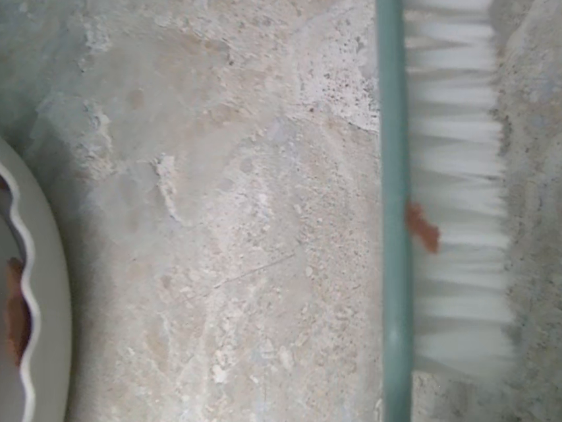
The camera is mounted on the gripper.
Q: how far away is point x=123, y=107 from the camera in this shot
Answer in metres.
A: 0.180 metres
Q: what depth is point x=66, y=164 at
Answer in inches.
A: 7.5 inches
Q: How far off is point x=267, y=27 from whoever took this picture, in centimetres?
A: 15.2 centimetres
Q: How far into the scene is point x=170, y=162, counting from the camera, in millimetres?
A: 171 millimetres
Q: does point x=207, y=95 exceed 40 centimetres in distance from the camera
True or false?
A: false
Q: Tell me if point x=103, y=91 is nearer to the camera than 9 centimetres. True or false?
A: false
